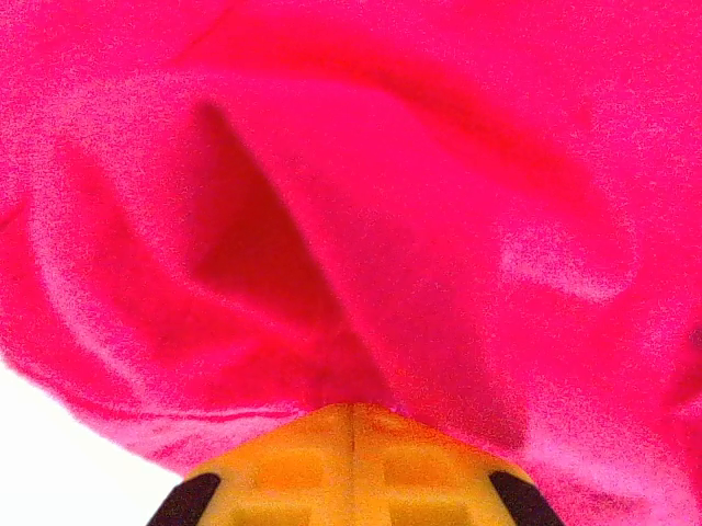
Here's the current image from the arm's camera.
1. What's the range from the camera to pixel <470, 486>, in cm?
6.0 centimetres, roughly.
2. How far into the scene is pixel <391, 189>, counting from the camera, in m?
About 0.083 metres from the camera.
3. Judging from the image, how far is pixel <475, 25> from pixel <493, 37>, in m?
About 0.004 metres.
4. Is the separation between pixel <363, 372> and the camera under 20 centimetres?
Yes
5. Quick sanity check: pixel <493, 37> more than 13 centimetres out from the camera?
No
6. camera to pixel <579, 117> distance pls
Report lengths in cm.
About 8.1 centimetres.
